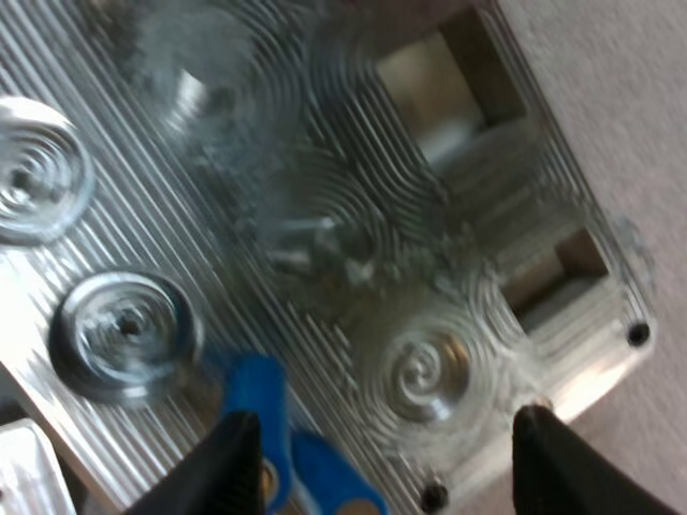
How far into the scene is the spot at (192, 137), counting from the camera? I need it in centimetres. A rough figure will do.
18 centimetres
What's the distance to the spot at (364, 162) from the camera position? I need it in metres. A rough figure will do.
0.20 metres
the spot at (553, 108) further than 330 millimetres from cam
no
